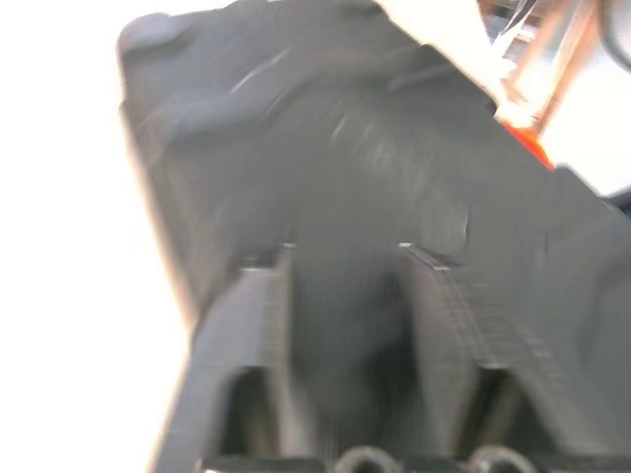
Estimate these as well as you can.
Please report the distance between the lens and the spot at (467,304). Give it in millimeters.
70 millimeters

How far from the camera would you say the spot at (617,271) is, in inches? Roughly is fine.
6 inches

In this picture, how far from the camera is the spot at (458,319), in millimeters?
68 millimeters

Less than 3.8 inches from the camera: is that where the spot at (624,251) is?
No

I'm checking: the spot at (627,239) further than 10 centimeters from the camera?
Yes

